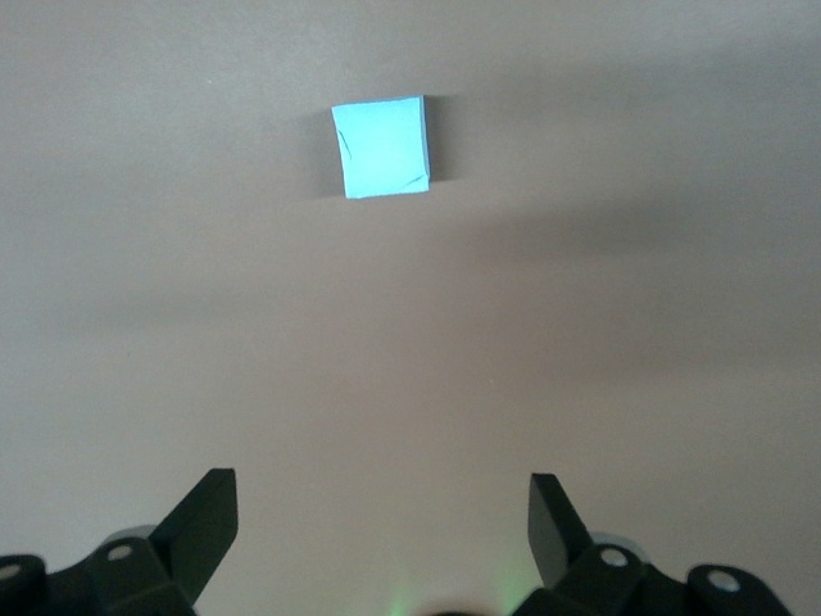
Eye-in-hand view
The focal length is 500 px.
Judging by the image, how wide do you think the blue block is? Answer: 58 millimeters
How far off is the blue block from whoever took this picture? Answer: 331 millimeters
